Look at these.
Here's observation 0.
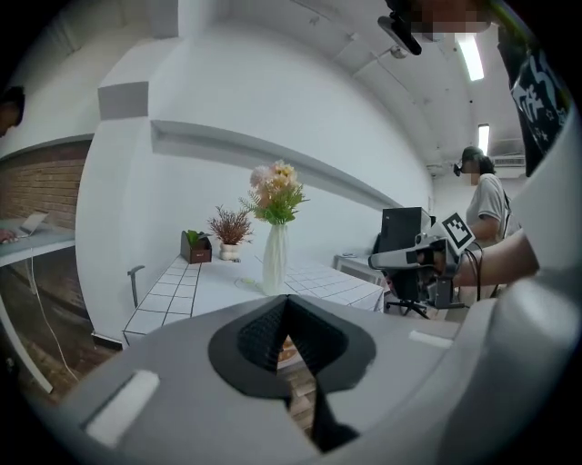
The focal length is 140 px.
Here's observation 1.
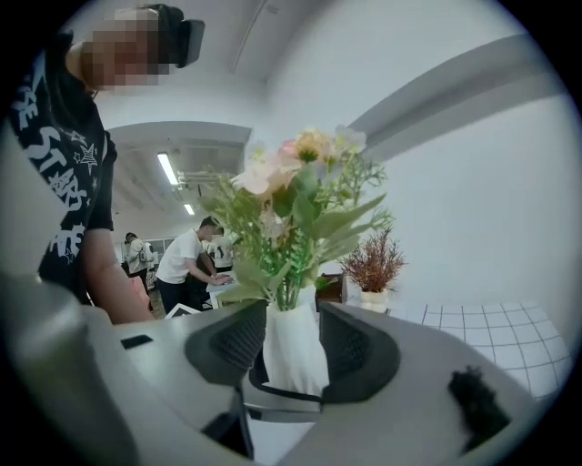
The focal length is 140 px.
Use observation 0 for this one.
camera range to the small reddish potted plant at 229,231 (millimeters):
633
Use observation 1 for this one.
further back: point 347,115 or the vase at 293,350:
point 347,115
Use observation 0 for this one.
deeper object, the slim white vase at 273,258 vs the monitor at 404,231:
monitor
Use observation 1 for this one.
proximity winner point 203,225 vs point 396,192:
point 396,192
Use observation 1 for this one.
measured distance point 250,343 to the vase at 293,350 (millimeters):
64
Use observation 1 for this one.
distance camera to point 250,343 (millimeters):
81
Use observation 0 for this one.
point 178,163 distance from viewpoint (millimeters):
678
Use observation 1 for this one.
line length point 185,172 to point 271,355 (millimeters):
3582
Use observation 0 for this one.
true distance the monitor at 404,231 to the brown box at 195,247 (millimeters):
1386
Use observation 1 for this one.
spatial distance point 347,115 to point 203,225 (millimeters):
1537
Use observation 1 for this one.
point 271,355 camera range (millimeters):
117
